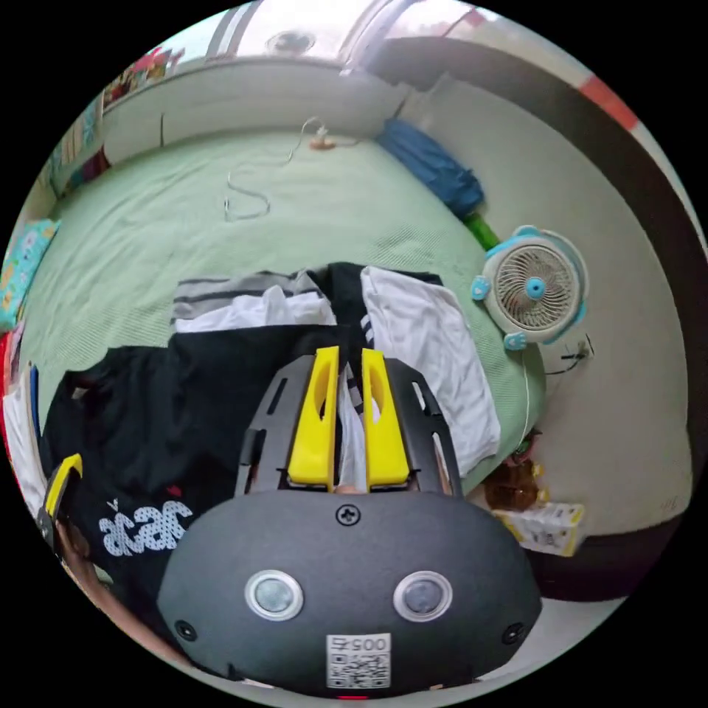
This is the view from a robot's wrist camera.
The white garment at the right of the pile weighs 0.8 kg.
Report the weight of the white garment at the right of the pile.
0.8 kg

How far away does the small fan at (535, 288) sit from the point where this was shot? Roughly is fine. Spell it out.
Thirty-four centimetres.

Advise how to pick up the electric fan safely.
Switch it off and unplug it first, then lift it by its frame or base, keeping clear of the blades and cord.

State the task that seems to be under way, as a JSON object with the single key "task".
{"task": "handling or folding clothes on a bed"}

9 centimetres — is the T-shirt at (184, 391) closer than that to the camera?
No.

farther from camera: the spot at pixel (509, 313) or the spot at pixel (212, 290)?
The spot at pixel (509, 313).

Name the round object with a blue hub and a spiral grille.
It is a small electric fan.

